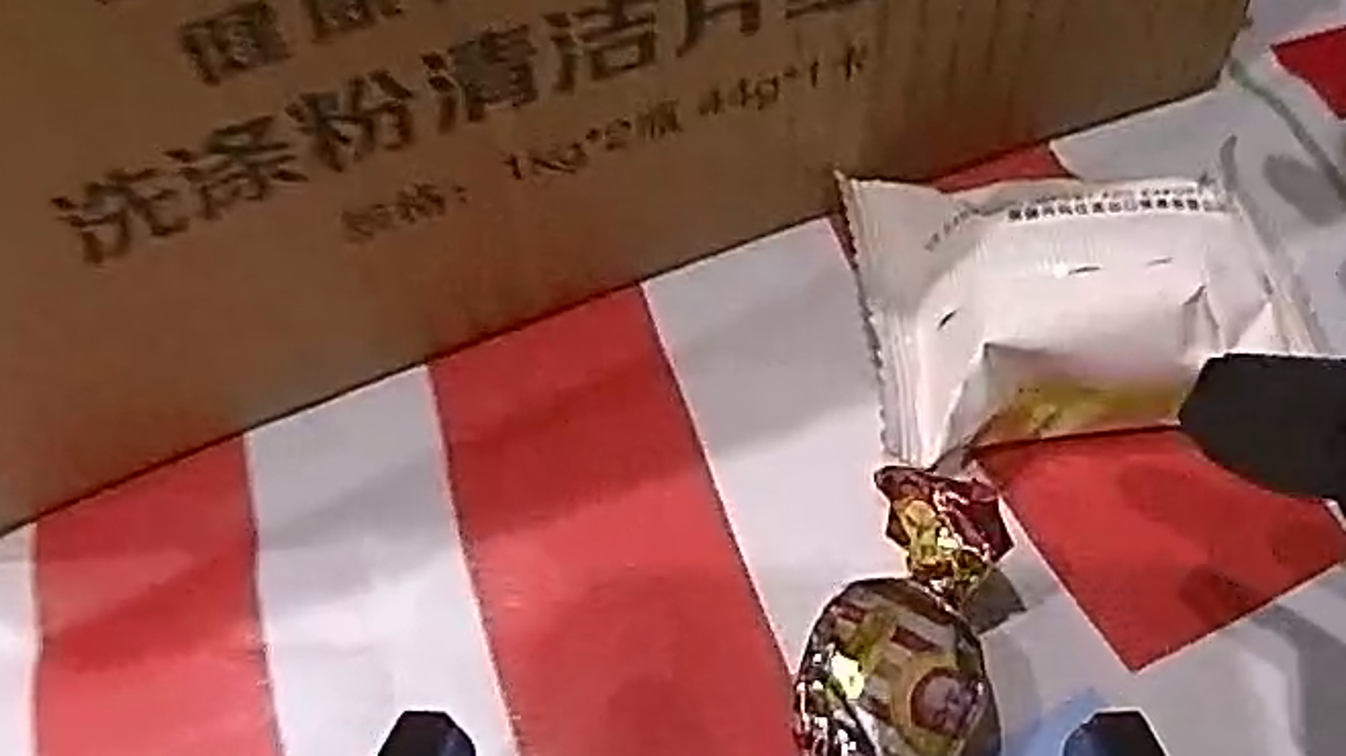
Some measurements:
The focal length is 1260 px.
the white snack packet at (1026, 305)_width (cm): 3.4
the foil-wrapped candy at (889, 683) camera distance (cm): 13.8
